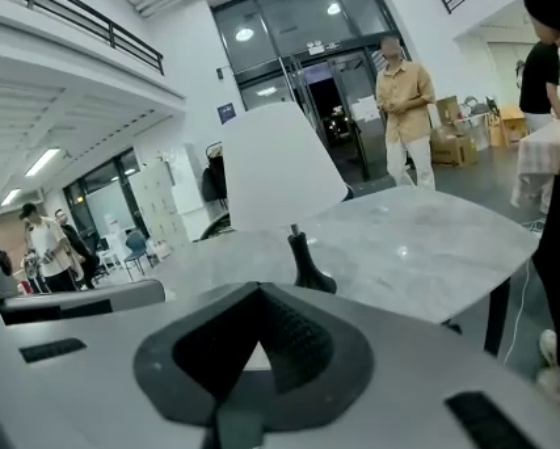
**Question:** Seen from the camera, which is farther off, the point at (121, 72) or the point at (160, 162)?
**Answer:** the point at (160, 162)

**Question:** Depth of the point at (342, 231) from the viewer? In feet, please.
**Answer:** 2.1 feet

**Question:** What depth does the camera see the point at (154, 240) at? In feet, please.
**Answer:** 11.3 feet

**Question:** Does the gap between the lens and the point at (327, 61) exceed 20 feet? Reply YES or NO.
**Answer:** NO

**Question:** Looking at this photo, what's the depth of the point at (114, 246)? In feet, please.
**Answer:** 12.0 feet

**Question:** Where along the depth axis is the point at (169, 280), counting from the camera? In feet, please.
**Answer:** 2.1 feet

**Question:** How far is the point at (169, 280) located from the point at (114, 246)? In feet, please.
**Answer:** 14.8 feet

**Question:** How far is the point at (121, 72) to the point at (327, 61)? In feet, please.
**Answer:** 10.9 feet

